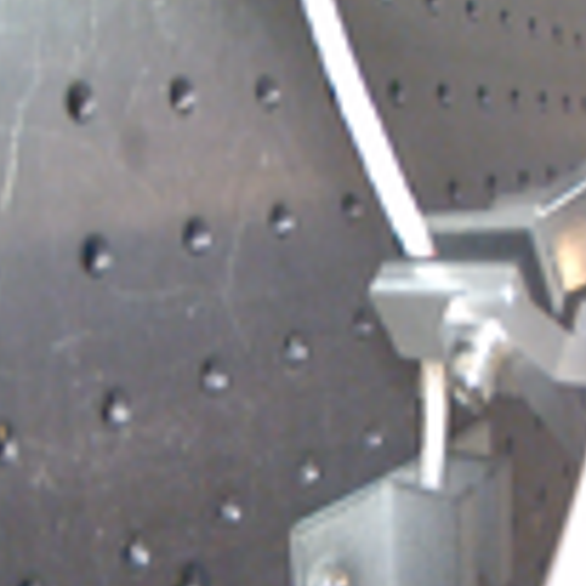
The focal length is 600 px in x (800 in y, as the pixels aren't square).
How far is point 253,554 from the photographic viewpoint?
0.467 feet

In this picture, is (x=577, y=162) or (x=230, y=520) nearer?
(x=230, y=520)

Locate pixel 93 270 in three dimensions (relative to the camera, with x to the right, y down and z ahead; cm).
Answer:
(-4.2, -0.4, 12.3)

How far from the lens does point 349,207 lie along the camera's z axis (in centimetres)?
16.9

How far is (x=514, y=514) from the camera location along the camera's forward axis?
219 mm

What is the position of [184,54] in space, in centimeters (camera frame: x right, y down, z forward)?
(-2.5, -4.1, 13.2)

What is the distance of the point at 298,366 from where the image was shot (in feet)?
0.499

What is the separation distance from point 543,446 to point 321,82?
15.2 centimetres

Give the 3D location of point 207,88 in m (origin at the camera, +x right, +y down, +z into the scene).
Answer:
(-0.020, -0.036, 0.136)

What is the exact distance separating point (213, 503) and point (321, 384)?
0.126 feet

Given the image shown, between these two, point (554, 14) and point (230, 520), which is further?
point (554, 14)

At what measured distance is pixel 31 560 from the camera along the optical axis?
4.27 inches

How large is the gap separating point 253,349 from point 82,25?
6.9 cm

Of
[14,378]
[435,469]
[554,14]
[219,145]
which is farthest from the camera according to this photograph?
[554,14]

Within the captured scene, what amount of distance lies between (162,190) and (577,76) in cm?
22.1

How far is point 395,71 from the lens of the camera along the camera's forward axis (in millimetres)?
176

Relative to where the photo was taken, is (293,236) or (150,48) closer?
(150,48)

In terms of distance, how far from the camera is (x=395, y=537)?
16.9cm

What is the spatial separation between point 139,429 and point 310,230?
0.059 metres

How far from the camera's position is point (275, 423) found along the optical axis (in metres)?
0.147

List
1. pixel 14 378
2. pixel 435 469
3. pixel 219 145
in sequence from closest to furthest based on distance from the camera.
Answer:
pixel 14 378, pixel 219 145, pixel 435 469

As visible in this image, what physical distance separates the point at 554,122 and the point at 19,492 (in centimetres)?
23.3

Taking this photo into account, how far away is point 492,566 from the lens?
163mm
